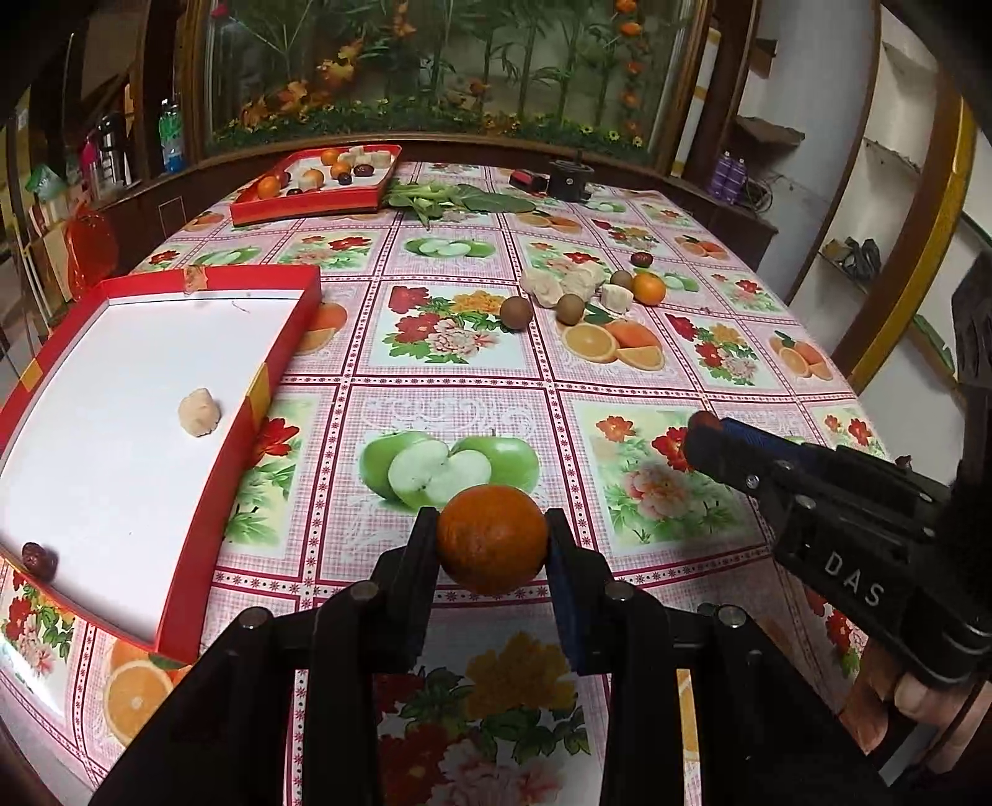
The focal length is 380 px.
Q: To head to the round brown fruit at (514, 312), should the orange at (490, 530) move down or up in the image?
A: up
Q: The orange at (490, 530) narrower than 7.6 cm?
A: yes
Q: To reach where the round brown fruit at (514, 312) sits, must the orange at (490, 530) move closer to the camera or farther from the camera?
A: farther
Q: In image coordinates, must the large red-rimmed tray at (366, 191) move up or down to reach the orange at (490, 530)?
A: down
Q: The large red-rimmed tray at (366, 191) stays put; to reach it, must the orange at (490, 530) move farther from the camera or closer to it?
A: farther
